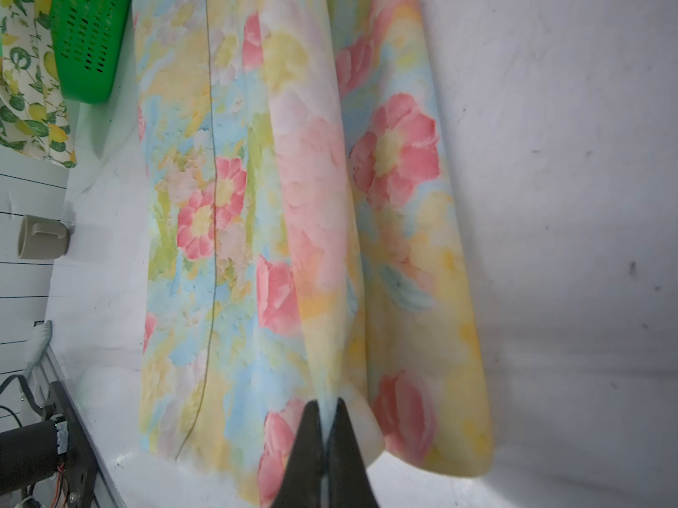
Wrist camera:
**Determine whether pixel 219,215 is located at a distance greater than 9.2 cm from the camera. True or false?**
True.

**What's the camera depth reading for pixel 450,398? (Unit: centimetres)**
9.9 cm.

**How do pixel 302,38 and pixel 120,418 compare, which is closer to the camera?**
Pixel 302,38.

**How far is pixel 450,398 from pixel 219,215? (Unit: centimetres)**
15.1 cm.

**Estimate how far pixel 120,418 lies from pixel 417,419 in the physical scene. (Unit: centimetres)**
32.2 cm.

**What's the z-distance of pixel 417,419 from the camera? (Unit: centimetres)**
10.4 cm.

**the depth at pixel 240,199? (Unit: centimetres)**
16.4 cm.

